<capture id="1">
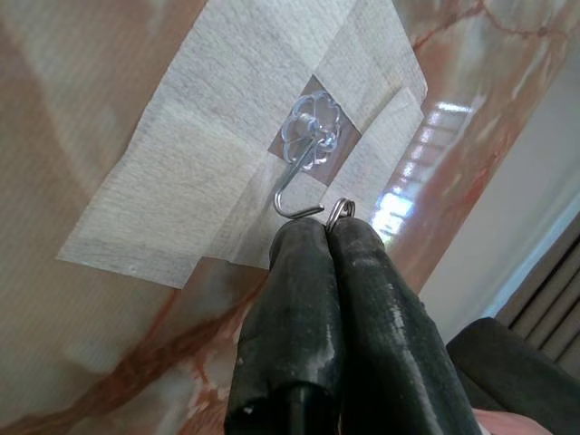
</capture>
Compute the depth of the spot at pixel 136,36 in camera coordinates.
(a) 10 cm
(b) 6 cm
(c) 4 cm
(b) 6 cm
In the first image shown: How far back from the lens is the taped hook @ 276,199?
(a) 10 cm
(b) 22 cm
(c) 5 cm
(a) 10 cm
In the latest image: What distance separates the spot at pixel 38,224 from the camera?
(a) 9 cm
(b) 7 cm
(b) 7 cm
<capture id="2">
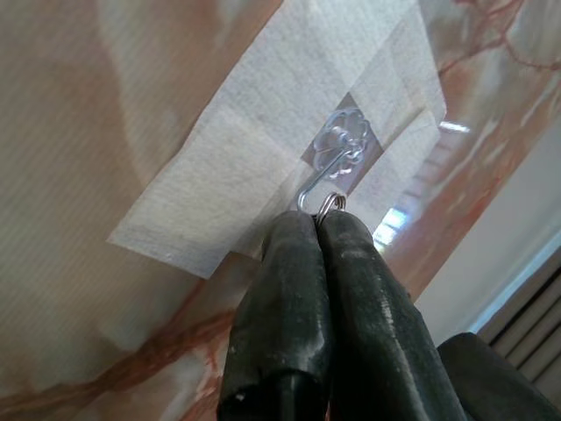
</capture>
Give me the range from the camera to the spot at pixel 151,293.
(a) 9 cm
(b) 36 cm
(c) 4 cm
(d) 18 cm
(a) 9 cm
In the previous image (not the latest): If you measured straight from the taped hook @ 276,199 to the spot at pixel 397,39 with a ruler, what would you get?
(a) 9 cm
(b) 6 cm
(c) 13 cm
(b) 6 cm
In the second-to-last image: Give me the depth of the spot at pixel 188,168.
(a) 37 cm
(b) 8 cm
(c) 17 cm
(b) 8 cm
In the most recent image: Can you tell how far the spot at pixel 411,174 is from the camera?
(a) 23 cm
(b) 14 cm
(b) 14 cm
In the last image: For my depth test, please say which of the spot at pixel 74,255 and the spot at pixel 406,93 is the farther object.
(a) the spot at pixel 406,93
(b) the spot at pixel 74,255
(a) the spot at pixel 406,93
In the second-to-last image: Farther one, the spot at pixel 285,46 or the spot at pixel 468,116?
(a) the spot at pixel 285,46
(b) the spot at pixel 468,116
(b) the spot at pixel 468,116
